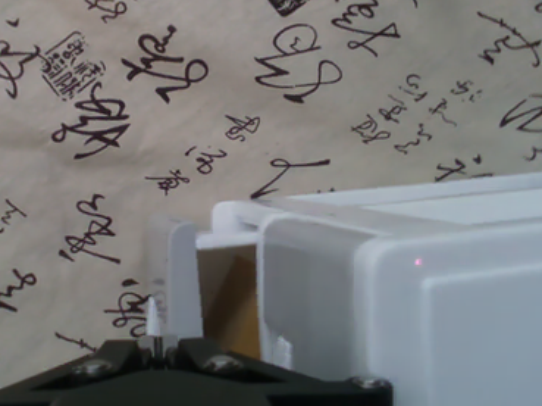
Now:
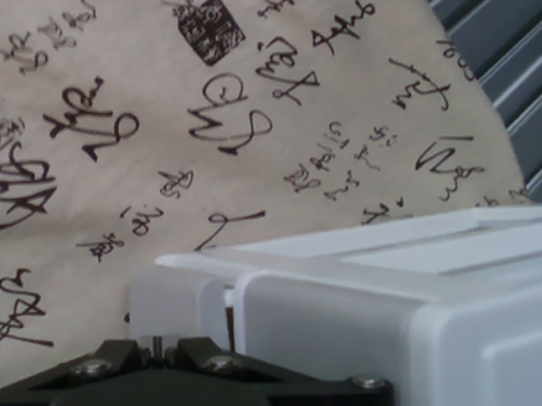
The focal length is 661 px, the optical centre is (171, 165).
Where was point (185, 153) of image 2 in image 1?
[252, 99]
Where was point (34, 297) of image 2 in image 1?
[106, 220]
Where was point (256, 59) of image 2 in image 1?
[332, 10]
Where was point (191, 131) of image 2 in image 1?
[257, 78]
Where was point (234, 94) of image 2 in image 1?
[306, 44]
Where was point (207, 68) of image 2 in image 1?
[281, 18]
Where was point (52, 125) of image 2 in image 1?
[129, 68]
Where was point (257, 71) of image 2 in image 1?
[333, 22]
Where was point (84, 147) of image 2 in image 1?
[157, 90]
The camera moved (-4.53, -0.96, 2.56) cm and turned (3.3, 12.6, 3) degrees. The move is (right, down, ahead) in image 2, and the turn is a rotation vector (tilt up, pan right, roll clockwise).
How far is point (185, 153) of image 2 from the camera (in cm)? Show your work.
In image 1: (252, 99)
Lens distortion: small
Without the rotation = (252, 99) rotated by (-3.3, -12.6, -3) degrees = (103, 137)
Disparity in x = 103 - 185 = -82 px
Pixels from centre = 103 - 171 = -68 px
Depth = (focal length · move right - pixels from centre · move ahead) / disparity = (661 · (-4.53) - (-68) · 2.56) / (-82) = (-2994.33 - (-174.08)) / (-82) = -2820.25 / (-82) = 34.4 cm
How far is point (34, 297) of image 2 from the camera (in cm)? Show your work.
In image 1: (106, 220)
Lens distortion: small
Without the rotation = (106, 220) rotated by (-3.3, -12.6, -3) degrees = (-43, 270)
Disparity in x = -43 - 34 = -77 px
Pixels from centre = -43 - 171 = -214 px
Depth = (focal length · move right - pixels from centre · move ahead) / disparity = (661 · (-4.53) - (-214) · 2.56) / (-77) = (-2994.33 - (-547.84)) / (-77) = -2446.49 / (-77) = 31.8 cm
